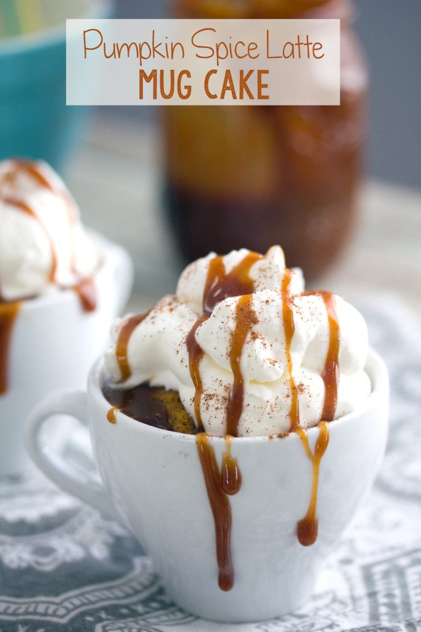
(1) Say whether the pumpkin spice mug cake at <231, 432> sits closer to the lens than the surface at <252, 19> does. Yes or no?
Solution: Yes.
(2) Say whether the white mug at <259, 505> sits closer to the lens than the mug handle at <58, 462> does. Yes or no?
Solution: Yes.
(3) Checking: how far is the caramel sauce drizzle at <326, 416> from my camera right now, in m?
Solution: 0.372 meters.
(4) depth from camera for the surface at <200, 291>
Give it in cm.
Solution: 39.6 centimeters.
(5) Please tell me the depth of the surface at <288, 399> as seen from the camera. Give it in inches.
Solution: 14.3 inches.
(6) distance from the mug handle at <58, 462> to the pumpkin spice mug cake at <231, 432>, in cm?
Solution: 8.4 centimeters.
